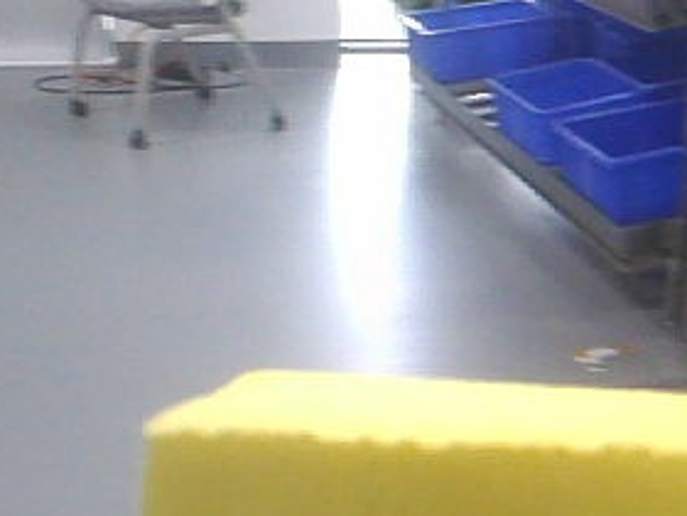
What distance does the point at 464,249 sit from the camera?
9.972ft

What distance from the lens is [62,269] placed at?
9.623ft

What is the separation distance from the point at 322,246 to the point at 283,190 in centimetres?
46.5

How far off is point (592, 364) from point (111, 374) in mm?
935

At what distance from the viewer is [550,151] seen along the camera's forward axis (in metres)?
2.968

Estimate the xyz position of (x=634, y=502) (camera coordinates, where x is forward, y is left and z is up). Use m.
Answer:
(0.075, -0.018, -0.015)

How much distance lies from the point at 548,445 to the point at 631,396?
1.6 centimetres

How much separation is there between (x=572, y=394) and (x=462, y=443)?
1.5 cm

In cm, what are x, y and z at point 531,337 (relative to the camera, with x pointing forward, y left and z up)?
(252.8, -39.1, -16.7)

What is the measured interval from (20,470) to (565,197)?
1.415 metres

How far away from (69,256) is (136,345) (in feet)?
1.819

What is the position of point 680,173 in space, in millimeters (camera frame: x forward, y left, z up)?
(2615, -734, 187)

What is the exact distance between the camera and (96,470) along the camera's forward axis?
6.714 ft

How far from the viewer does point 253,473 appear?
0.248ft

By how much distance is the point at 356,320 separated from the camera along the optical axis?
2.633m

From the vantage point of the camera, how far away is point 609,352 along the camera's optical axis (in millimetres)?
2454

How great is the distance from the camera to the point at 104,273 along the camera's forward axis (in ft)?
9.512

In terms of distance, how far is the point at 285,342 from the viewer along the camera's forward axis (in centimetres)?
252.8
